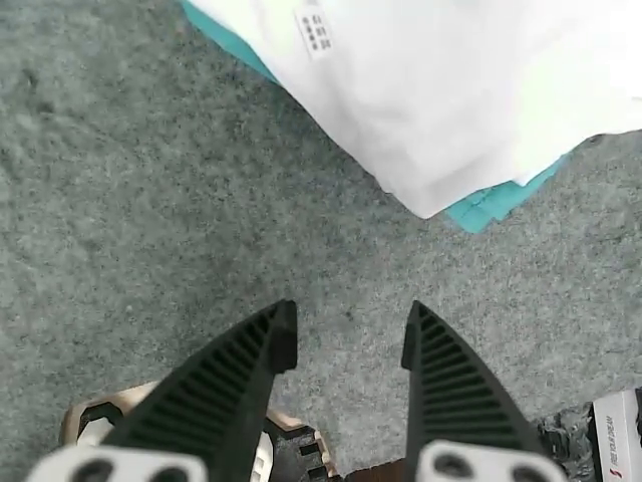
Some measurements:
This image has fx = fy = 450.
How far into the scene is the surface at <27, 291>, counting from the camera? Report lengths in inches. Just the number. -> 8.8
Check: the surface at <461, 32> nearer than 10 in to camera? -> yes
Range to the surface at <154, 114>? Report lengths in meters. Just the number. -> 0.210
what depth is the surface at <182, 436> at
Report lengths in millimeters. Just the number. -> 83
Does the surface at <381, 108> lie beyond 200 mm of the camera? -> no
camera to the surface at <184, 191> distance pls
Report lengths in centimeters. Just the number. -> 22.0
